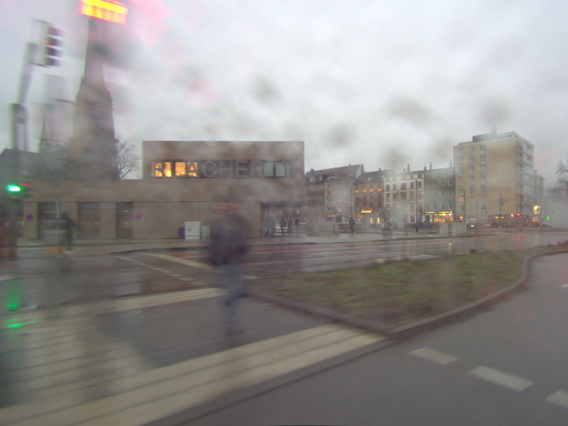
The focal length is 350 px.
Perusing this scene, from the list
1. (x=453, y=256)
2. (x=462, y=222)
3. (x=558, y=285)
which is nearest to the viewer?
(x=558, y=285)

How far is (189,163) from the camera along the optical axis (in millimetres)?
28506

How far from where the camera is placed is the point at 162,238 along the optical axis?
2849cm

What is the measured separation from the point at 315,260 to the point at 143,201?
23.4 meters

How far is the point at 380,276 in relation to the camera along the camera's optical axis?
27.2ft

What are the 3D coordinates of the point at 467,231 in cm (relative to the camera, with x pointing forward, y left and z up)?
(3563, -1933, -188)

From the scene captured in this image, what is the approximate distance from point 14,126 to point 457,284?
1786 cm

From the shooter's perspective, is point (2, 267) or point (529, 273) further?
point (529, 273)

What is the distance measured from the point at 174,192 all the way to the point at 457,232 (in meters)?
26.6

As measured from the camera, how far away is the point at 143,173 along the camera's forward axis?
93.5 ft

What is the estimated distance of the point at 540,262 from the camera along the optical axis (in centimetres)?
1124

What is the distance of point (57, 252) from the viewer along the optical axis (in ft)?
17.7

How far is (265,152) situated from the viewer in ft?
92.8

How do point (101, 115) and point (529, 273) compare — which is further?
point (529, 273)

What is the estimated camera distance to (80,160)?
566 cm

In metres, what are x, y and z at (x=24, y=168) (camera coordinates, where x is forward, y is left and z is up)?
(16.49, 11.61, 1.89)

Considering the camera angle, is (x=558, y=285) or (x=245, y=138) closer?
(x=558, y=285)

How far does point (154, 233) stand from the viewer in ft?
94.0

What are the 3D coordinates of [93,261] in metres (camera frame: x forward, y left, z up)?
(2.97, 1.55, -0.39)

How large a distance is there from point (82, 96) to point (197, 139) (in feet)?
87.1

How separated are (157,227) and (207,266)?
84.2 ft

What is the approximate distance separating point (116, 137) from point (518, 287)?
7864 mm

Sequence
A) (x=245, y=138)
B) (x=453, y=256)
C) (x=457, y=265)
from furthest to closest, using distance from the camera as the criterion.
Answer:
(x=245, y=138) > (x=453, y=256) > (x=457, y=265)
